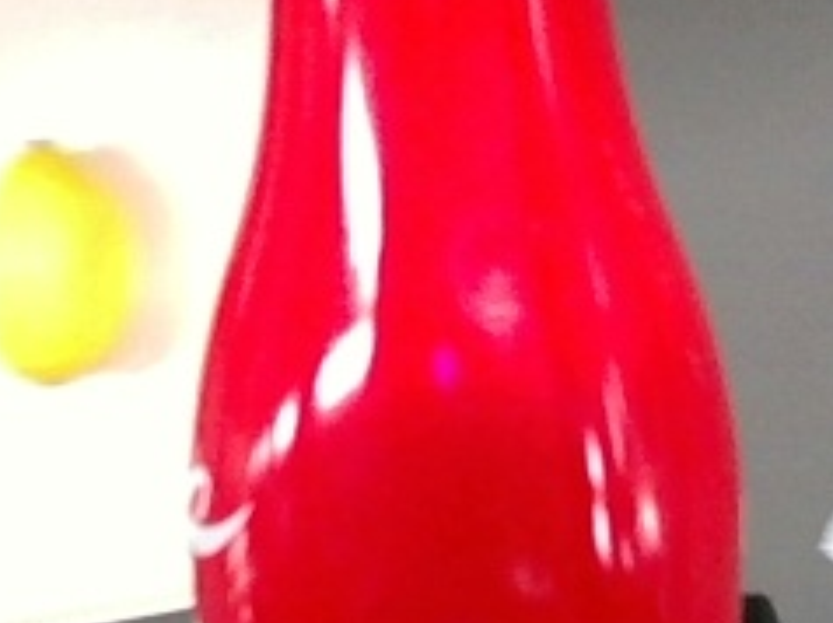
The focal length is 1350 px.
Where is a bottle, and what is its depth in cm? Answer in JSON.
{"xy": [463, 509], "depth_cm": 9.9}
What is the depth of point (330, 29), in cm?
9.9
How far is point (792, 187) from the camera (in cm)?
47.4
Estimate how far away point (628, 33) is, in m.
0.478
